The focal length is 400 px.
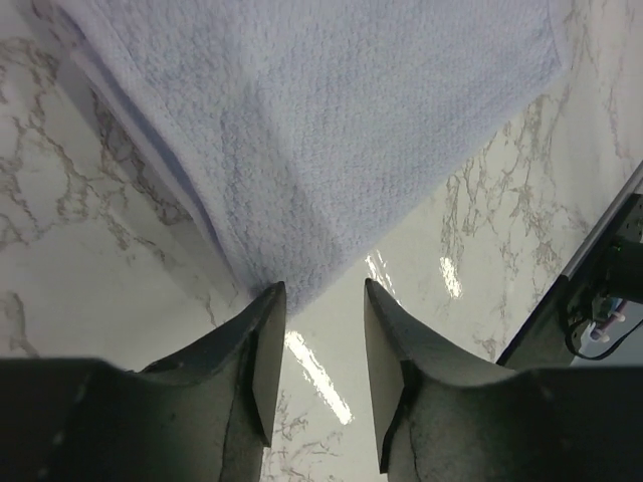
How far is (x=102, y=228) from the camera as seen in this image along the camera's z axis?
12.9cm

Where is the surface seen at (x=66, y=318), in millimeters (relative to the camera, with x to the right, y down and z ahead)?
(-85, 25, 127)

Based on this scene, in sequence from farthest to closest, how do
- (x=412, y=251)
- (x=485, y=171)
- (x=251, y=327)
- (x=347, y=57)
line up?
(x=485, y=171) → (x=412, y=251) → (x=347, y=57) → (x=251, y=327)

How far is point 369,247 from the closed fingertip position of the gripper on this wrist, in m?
0.043

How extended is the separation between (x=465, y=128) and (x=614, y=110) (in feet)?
0.908

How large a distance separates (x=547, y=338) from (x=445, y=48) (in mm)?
304

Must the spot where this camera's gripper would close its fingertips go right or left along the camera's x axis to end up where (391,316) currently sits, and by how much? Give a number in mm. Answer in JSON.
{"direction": "right", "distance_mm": 20}

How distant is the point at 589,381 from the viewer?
0.110 ft

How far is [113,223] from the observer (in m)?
0.130

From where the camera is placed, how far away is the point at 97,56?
0.111 meters

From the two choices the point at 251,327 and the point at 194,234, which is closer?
the point at 251,327

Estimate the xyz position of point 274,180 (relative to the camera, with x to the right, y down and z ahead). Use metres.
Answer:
(-0.020, -0.023, 0.146)

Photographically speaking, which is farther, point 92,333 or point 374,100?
point 374,100

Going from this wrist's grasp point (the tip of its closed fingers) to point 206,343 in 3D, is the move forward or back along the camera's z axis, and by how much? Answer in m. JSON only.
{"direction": "back", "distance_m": 0.060}

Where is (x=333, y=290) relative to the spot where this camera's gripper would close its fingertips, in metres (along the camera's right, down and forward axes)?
(0.005, 0.005, 0.048)

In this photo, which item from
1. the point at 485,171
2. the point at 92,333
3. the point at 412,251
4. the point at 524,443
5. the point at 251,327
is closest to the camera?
the point at 524,443

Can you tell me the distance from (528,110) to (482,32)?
0.317 ft

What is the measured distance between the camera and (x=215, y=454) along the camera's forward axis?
65 mm

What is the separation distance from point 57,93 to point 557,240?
37.7 cm

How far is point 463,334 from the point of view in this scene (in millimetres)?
284

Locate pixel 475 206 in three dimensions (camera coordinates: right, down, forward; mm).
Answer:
(99, -24, 261)

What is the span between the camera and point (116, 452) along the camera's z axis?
0.129 feet

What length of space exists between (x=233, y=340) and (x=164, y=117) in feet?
0.240

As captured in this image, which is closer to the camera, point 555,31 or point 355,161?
point 355,161

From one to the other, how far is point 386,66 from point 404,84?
0.013 meters

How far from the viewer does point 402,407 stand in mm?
78

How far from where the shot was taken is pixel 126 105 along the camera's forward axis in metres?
0.117
